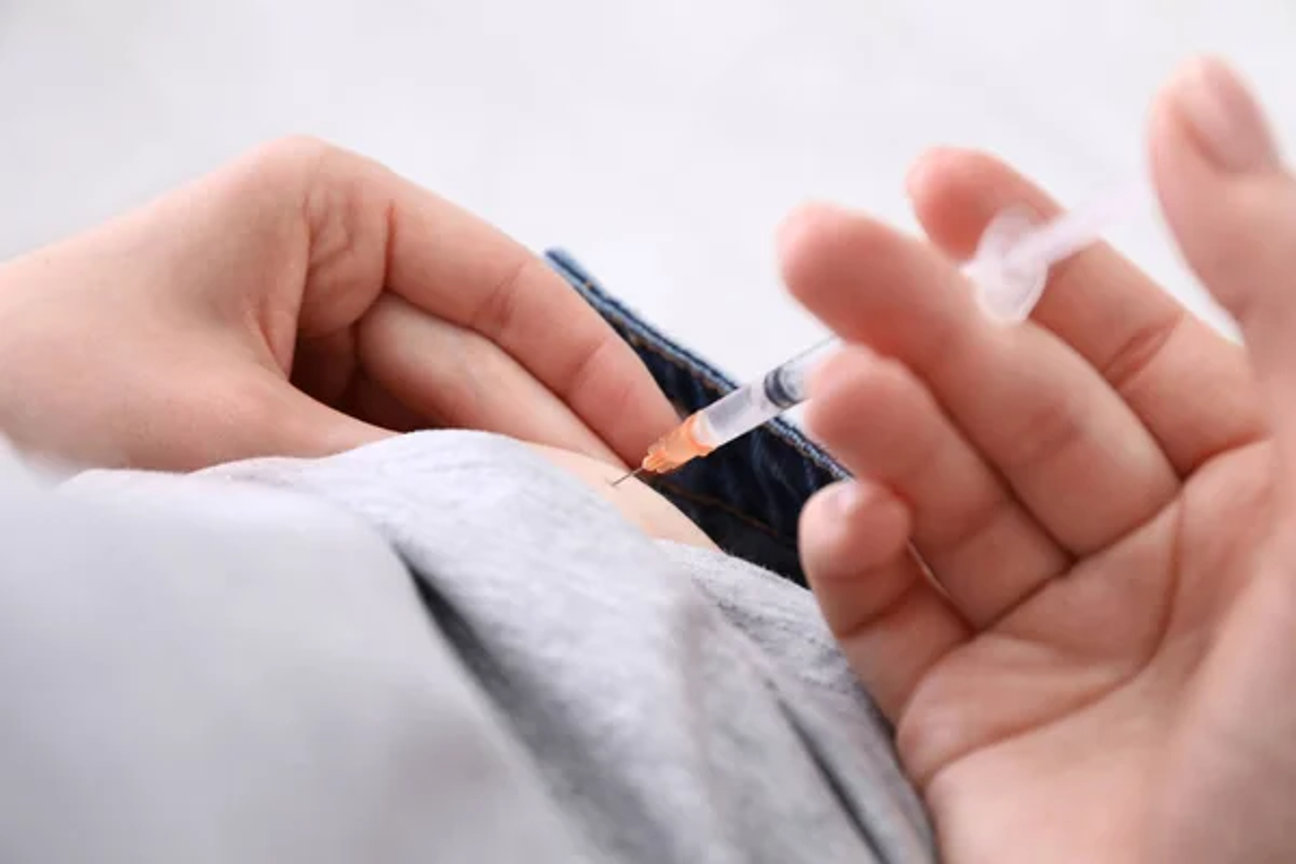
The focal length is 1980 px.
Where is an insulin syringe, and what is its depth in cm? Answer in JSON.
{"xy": [990, 277], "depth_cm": 35.3}
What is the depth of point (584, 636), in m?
0.342
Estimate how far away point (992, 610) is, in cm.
37.3
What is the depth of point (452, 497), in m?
0.361
